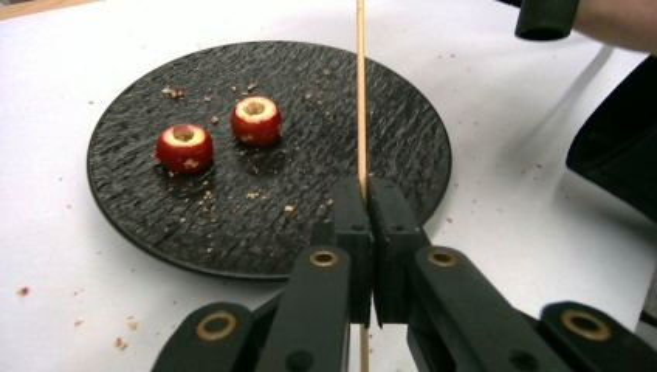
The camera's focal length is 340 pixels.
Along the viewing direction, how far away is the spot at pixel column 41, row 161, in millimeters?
200mm

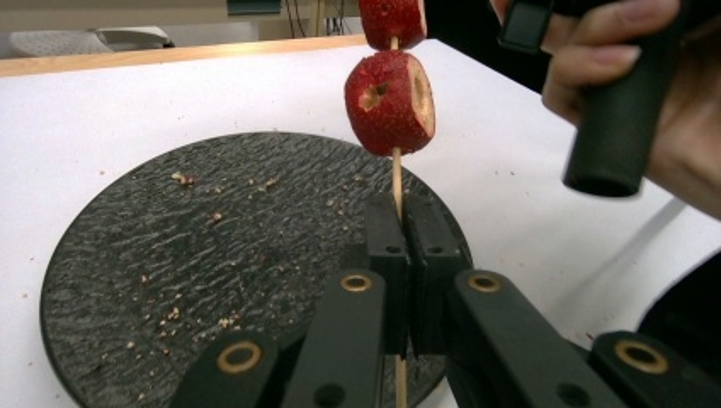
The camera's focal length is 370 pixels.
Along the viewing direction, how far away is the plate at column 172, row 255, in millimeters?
192mm

